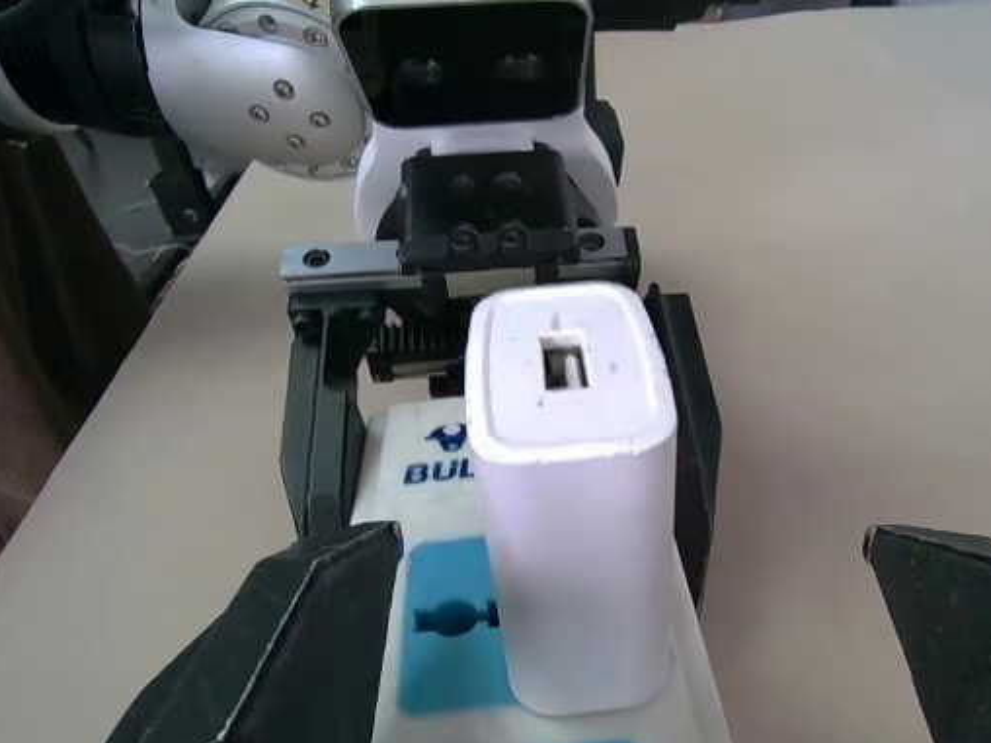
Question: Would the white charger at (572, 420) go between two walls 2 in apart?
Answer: Yes

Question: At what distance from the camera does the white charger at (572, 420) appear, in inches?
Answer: Close to 3.5 in.

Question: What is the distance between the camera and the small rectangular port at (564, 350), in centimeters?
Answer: That's 10.4 cm.

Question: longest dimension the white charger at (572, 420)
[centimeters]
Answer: Roughly 6.0 cm at its longest.

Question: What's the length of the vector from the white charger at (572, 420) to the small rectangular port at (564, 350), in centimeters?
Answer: Looks like 1.8 cm.

